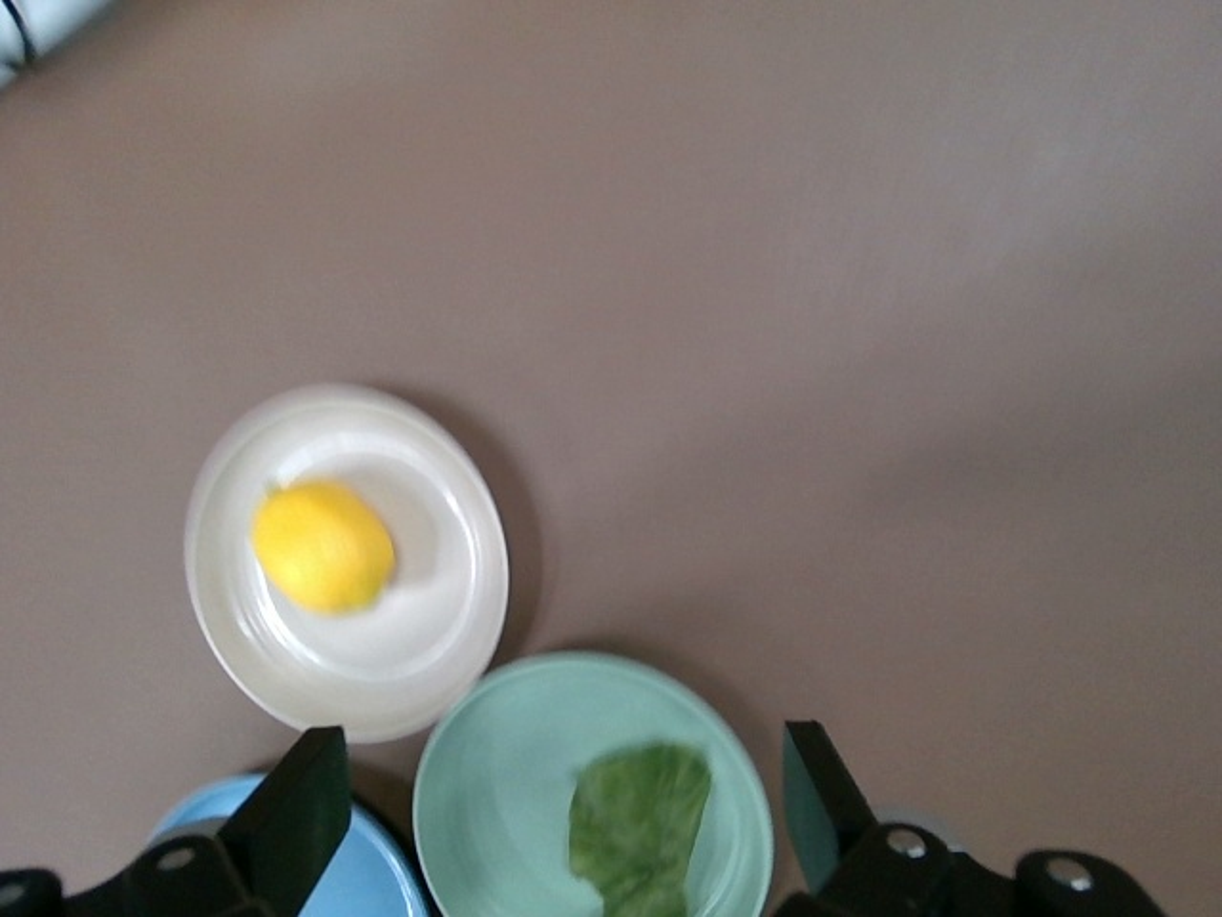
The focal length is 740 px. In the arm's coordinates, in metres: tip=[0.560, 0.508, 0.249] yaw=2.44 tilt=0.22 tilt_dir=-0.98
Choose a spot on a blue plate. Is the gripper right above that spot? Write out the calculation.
Blue plate: pixel (371, 879)
Going straight down, the gripper lands at: (687, 545)
Gap right in the image ~ -0.193 m
Gap up in the image ~ -0.206 m
Image right, in the arm's axes = (cos(yaw), sin(yaw)) = (cos(2.44), sin(2.44)) = (-0.764, 0.645)
Image up, in the arm's axes = (-sin(yaw), cos(yaw)) = (-0.645, -0.764)
Move = gap right * image right + gap up * image up = -0.193 * (-0.764, 0.645) + (-0.206) * (-0.645, -0.764) = (0.280, 0.033) m
New position = tip + move = (0.560, 0.508) + (0.280, 0.033) = (0.840, 0.541) m
Length of the move = sqrt(0.280**2 + 0.033**2) = 0.282 m
Lined up (within 0.02 m)? 0.282 >= 0.02, so no
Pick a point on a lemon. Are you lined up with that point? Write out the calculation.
Lemon: pixel (325, 545)
Going straight down, the gripper lands at: (687, 545)
Gap right in the image ~ -0.179 m
Gap up in the image ~ 0.007 m
Image right, in the arm's axes = (cos(yaw), sin(yaw)) = (cos(2.44), sin(2.44)) = (-0.764, 0.645)
Image up, in the arm's axes = (-sin(yaw), cos(yaw)) = (-0.645, -0.764)
Move = gap right * image right + gap up * image up = -0.179 * (-0.764, 0.645) + 0.007 * (-0.645, -0.764) = (0.132, -0.121) m
New position = tip + move = (0.560, 0.508) + (0.132, -0.121) = (0.692, 0.387) m
Length of the move = sqrt(0.132**2 + (-0.121)**2) = 0.179 m
Lined up (within 0.02 m)? 0.179 >= 0.02, so no
